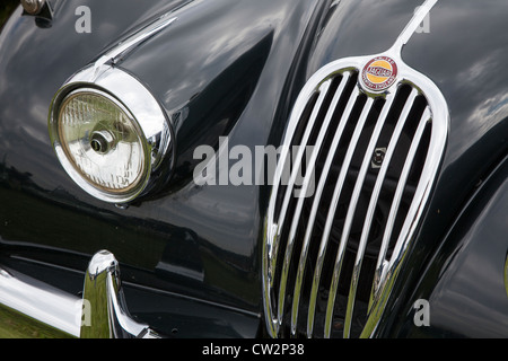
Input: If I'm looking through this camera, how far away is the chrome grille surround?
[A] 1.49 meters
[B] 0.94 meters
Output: A
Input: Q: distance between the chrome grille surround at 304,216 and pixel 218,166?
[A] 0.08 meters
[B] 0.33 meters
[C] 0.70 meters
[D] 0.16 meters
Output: D
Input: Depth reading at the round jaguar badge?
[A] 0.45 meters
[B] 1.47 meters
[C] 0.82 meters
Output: B
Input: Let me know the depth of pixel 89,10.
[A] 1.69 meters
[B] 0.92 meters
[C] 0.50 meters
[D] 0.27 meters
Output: A
